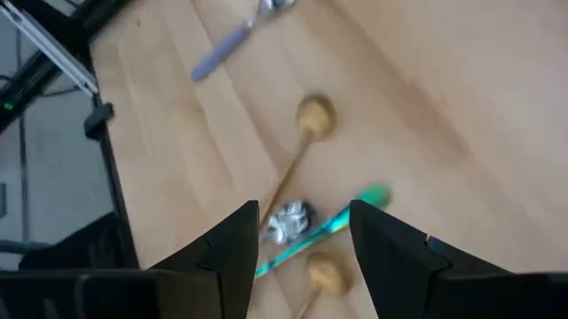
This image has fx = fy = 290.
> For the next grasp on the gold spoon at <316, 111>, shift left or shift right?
To center on the gold spoon at <316, 111>, the arm must translate right.
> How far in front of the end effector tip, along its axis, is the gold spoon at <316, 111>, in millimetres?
The approach-axis offset between the TCP and the gold spoon at <316, 111> is 157 millimetres.
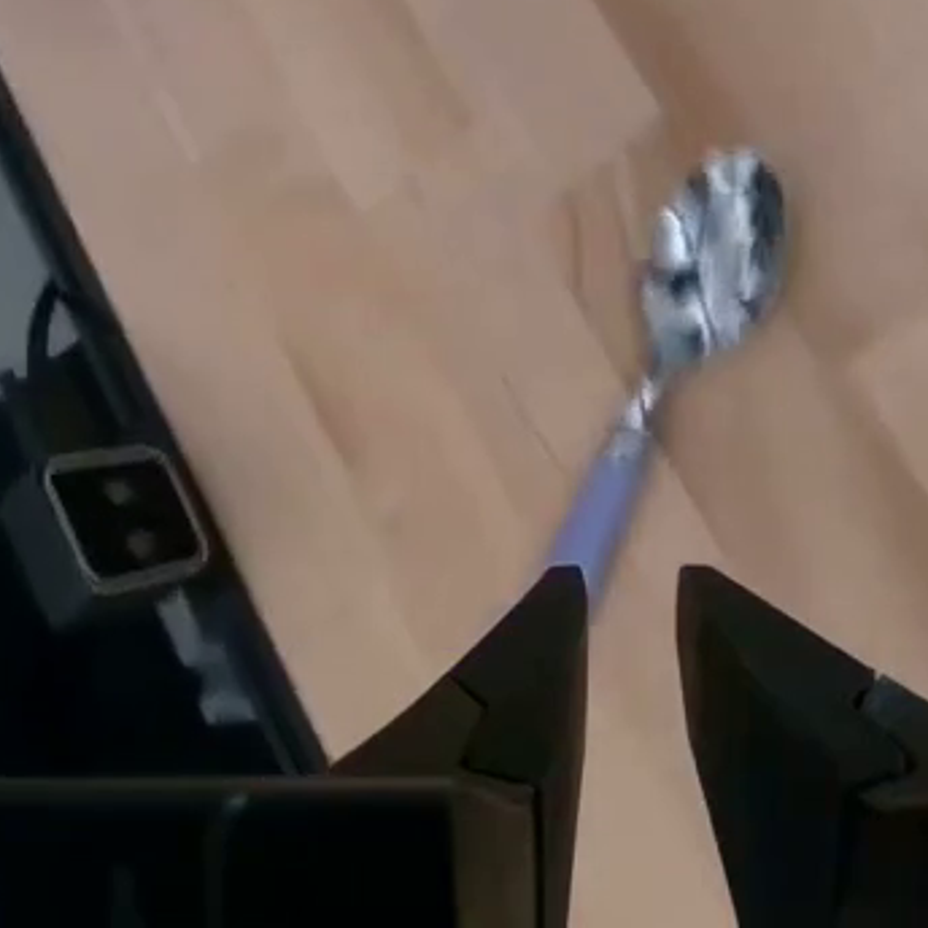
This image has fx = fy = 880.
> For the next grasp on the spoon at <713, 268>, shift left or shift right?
To center on the spoon at <713, 268>, the arm must translate right.
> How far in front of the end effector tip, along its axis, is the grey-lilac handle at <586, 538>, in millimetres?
The approach-axis offset between the TCP and the grey-lilac handle at <586, 538> is 119 millimetres.
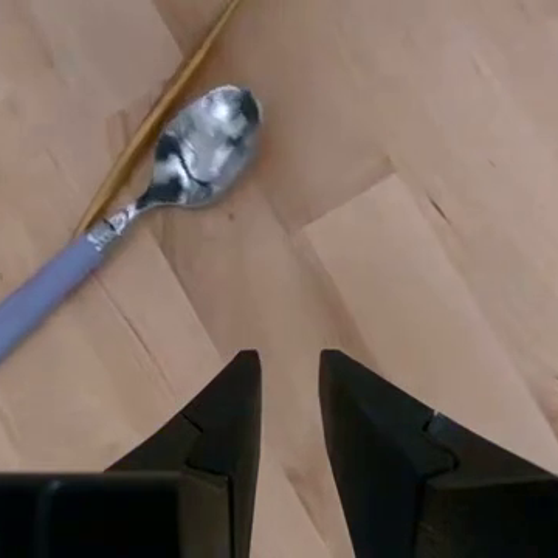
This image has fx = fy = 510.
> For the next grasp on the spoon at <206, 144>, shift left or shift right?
To center on the spoon at <206, 144>, the arm must translate left.
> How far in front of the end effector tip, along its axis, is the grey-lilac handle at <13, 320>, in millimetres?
The approach-axis offset between the TCP and the grey-lilac handle at <13, 320> is 88 millimetres.
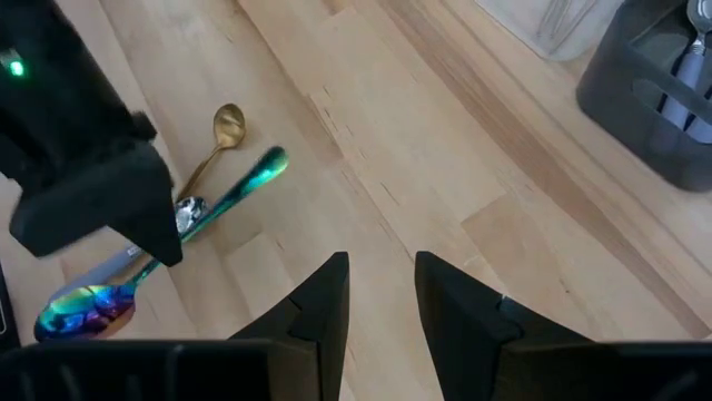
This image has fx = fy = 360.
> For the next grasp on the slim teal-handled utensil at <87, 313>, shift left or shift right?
To center on the slim teal-handled utensil at <87, 313>, the arm must translate left.
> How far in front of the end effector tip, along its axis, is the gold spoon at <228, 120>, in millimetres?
The approach-axis offset between the TCP and the gold spoon at <228, 120> is 237 millimetres.
